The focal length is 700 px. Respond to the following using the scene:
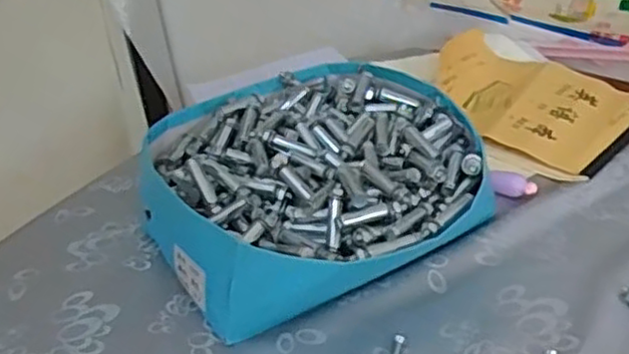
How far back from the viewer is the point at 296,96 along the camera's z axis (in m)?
0.687

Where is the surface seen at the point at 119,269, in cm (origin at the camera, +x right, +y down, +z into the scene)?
(-17.5, 8.3, 62.0)

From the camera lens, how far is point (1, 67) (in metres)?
1.205

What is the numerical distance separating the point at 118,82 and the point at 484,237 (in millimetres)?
934

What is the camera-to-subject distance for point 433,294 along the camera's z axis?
574mm

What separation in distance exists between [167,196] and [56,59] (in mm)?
812

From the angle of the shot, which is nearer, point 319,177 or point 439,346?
point 439,346

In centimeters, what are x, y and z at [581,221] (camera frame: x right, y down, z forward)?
(24.0, 4.1, 63.8)

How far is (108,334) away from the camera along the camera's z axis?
0.561 meters

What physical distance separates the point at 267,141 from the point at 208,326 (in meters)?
0.173

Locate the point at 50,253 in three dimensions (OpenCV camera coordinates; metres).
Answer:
(-0.246, 0.071, 0.642)

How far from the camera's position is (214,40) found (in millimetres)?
1302

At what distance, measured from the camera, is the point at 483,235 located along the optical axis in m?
0.626

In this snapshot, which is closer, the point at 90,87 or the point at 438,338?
the point at 438,338

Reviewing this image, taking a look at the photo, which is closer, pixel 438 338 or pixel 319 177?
pixel 438 338

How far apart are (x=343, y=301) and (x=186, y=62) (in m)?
0.898

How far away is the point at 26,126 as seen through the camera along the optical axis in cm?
126.1

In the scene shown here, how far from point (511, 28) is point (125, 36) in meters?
0.765

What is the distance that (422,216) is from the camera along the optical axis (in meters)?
0.546

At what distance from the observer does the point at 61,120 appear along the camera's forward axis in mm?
1295

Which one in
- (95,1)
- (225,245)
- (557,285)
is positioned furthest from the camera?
(95,1)

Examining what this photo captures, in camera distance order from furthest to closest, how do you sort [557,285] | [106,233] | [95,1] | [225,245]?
[95,1]
[106,233]
[557,285]
[225,245]

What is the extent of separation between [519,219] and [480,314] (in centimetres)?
12.3
